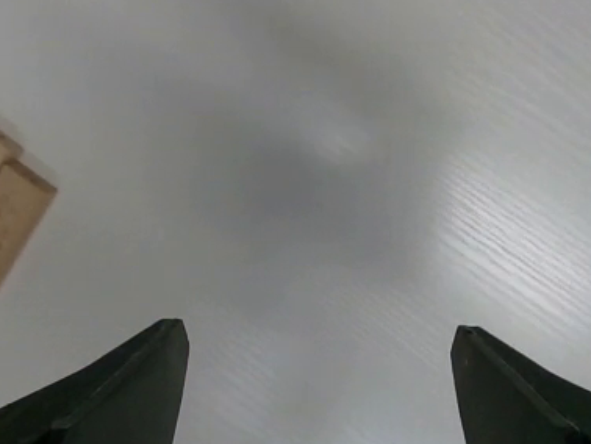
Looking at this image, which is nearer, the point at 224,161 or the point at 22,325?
the point at 224,161

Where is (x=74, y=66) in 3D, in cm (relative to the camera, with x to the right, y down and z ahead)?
(-10.5, -7.4, 30.2)

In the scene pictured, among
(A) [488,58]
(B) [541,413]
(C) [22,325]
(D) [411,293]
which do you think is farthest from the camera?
(C) [22,325]

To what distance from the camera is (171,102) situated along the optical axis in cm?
29.8

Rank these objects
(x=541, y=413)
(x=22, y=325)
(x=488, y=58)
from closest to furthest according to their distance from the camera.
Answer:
(x=541, y=413) < (x=488, y=58) < (x=22, y=325)

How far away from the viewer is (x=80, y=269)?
0.317 m

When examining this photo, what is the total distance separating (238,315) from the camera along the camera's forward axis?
310 millimetres

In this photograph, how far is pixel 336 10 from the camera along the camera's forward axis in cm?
28.1

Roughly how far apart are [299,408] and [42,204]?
0.164m

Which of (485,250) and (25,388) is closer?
(485,250)

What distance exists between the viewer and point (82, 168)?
1.014 feet

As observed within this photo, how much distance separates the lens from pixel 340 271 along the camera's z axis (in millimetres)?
299

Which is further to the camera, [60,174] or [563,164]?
[60,174]

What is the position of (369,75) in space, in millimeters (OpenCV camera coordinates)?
(34, -67, 284)

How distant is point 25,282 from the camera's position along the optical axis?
0.323 metres

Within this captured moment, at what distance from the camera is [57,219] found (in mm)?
315

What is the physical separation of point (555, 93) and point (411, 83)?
6.5cm

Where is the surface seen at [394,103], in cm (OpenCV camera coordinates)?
(4.6, -5.4, 28.4)

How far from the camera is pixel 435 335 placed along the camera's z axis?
11.71 inches

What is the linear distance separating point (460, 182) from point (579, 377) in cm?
11.3

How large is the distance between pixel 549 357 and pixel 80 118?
0.257 m

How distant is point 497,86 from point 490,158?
32 millimetres

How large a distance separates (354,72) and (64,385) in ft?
0.708
